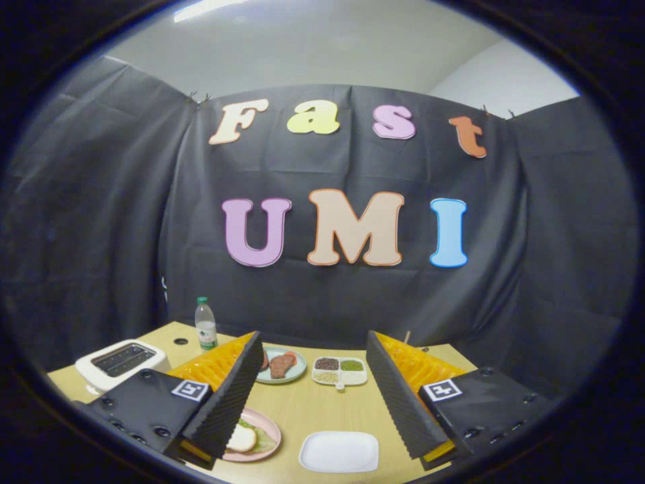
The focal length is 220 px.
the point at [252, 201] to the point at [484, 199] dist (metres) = 0.980
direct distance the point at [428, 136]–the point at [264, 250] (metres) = 0.902
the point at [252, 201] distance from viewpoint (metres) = 0.872
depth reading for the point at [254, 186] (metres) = 0.875
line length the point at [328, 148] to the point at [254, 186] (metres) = 0.357
